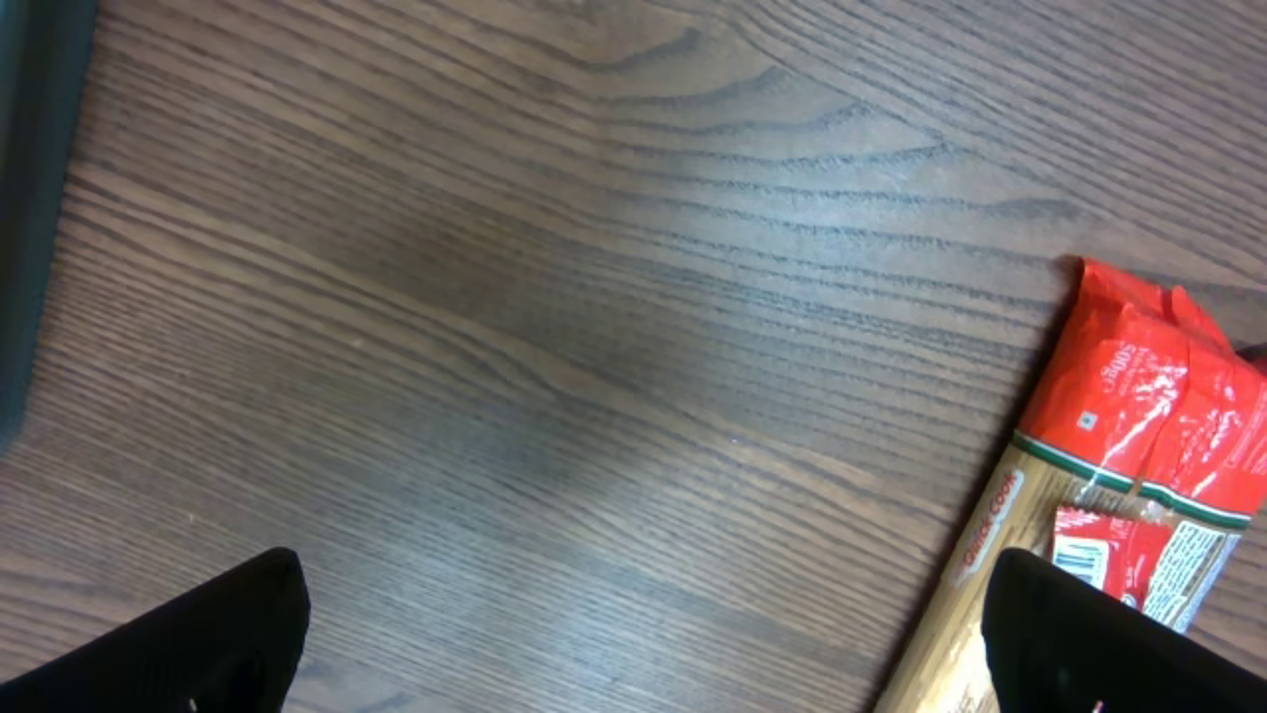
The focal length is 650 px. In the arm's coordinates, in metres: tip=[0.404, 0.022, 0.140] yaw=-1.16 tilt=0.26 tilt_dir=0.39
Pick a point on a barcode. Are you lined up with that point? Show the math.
Barcode: at (1079, 555)
Spot straight below the gripper: (631, 372)
Gap right in the image: about 0.151 m
Gap up in the image: about -0.052 m
Image right, in the arm's axes = (cos(yaw), sin(yaw)) = (cos(-1.16), sin(-1.16)) = (0.399, -0.917)
Image up, in the arm's axes = (-sin(yaw), cos(yaw)) = (0.917, 0.399)
Move = gap right * image right + gap up * image up = 0.151 * (0.399, -0.917) + (-0.052) * (0.917, 0.399) = (0.013, -0.159) m
Goal = tip + move = (0.404, 0.022) + (0.013, -0.159) = (0.417, -0.137) m
Length of the move = sqrt(0.013^2 + (-0.159)^2) = 0.160 m
Lined up (within 0.02 m)? 0.160 >= 0.02, so no
